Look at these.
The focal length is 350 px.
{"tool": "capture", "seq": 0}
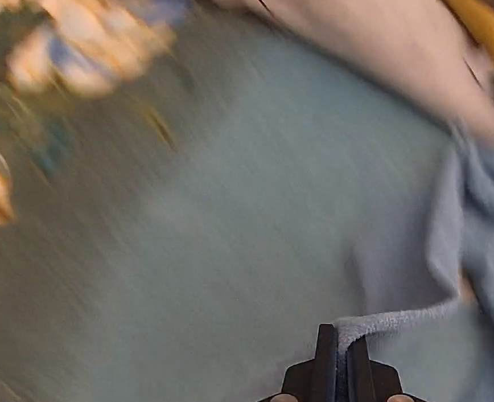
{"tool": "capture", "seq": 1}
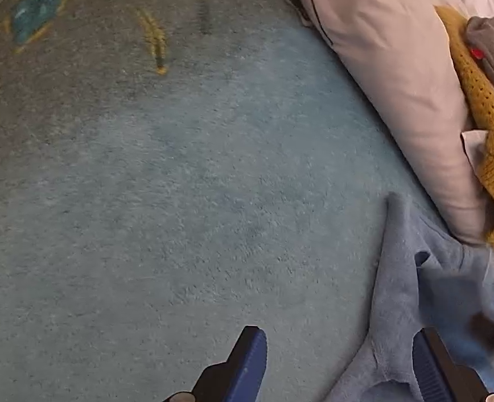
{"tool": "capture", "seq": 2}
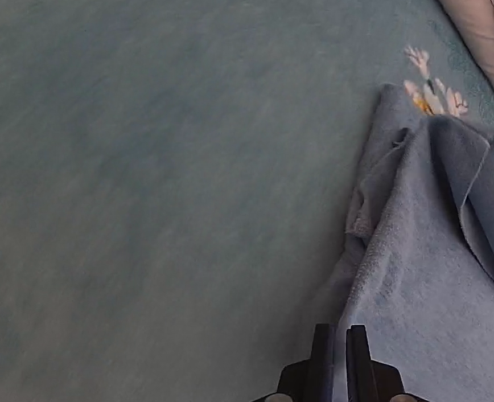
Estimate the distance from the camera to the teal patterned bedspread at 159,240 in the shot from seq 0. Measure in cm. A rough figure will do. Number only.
22
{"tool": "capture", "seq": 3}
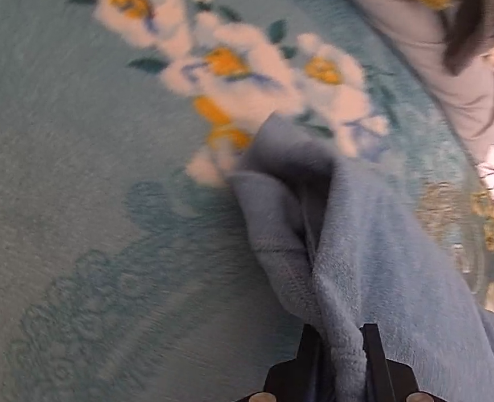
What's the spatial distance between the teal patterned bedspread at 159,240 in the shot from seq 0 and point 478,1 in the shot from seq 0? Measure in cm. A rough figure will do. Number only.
37
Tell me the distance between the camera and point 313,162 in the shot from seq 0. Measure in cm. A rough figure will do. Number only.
25
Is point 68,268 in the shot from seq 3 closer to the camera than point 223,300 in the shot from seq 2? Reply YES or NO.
YES
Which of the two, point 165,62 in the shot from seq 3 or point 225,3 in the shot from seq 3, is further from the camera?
point 225,3 in the shot from seq 3
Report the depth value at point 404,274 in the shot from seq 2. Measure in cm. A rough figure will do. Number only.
18
